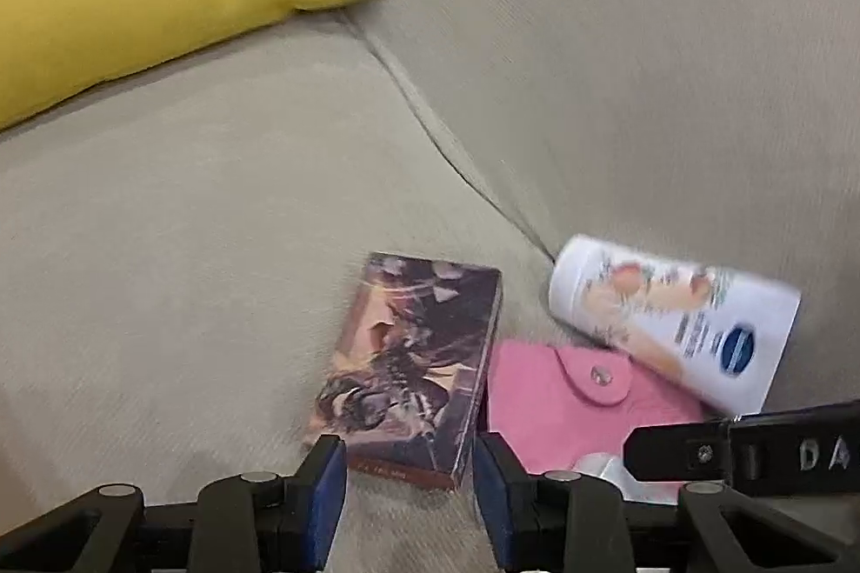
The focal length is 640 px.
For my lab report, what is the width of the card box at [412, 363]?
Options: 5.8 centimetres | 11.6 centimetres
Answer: 5.8 centimetres
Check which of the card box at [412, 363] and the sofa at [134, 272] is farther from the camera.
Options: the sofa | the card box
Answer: the sofa
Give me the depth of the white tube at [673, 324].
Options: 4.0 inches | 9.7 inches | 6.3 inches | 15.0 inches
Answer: 9.7 inches
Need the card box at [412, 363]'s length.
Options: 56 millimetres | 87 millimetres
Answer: 87 millimetres
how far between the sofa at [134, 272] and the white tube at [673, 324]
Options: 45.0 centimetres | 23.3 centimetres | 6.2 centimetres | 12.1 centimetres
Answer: 23.3 centimetres
